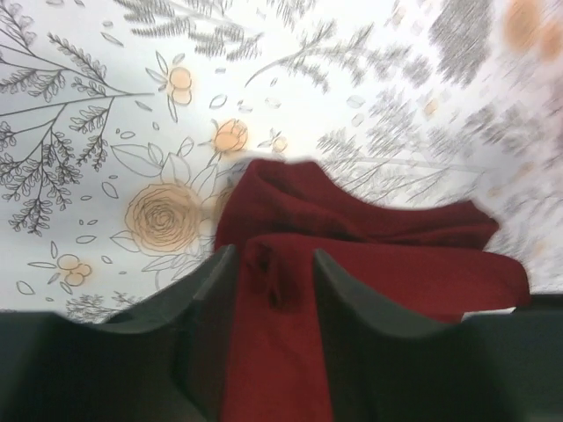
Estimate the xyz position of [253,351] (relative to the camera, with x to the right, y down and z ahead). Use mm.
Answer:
(-13, 85, 212)

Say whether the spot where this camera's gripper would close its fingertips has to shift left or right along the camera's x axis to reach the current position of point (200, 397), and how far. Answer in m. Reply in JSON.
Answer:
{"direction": "left", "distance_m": 0.018}

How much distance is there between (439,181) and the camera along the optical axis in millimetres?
260

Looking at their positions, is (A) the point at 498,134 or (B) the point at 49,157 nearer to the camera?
(B) the point at 49,157

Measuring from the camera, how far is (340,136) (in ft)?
0.705

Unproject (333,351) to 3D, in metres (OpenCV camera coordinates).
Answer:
(0.018, 0.041, 0.102)

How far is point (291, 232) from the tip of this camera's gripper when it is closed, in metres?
0.059

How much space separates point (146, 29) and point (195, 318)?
0.139m

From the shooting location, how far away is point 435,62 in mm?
229

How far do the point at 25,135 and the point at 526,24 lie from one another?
1.086 feet

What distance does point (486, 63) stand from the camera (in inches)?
9.73

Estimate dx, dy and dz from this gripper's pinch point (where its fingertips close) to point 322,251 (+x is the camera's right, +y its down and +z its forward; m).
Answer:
(0.021, -0.003, -0.011)

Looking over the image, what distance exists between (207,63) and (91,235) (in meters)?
0.104

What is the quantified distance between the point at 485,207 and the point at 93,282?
29.8 cm

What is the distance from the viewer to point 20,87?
145mm

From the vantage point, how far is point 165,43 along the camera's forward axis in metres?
0.163

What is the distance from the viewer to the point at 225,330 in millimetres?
132

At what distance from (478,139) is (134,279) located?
0.869 feet

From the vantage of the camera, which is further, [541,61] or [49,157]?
[541,61]

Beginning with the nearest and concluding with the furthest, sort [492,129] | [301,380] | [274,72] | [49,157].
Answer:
[49,157], [274,72], [301,380], [492,129]

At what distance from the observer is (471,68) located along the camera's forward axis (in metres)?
0.243

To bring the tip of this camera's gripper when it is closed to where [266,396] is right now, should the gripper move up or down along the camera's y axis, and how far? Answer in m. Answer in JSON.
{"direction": "down", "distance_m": 0.100}

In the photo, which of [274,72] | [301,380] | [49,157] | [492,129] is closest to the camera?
[49,157]

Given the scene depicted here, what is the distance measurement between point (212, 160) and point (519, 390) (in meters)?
0.172

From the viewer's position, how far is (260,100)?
0.189 meters

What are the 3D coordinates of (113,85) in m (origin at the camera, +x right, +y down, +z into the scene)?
(-0.075, -0.060, 0.159)

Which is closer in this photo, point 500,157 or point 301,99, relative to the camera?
point 301,99
